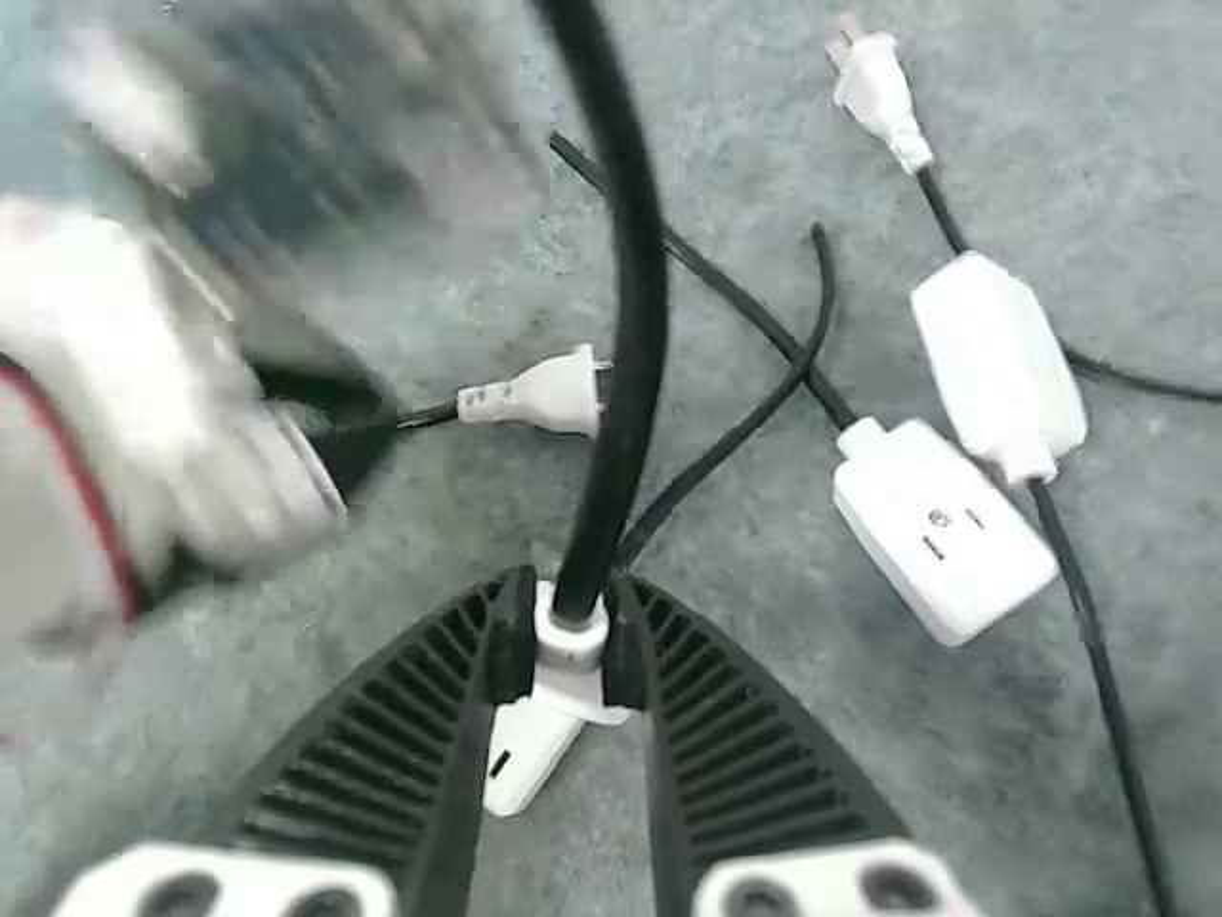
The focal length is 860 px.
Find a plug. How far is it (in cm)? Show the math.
Location: (961, 554)
Endpoints: (858, 423), (1006, 613)
Size in pixels = sqrt((1006 - 858)**2 + (613 - 423)**2) = 241 px
Actual size ~ 5.7 cm
Distance = focal length * actual size / size in pixels = 860 * 5.7 / 241 = 20.3 cm
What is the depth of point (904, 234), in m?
0.252
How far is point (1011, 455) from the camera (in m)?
0.208
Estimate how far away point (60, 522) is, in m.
0.113
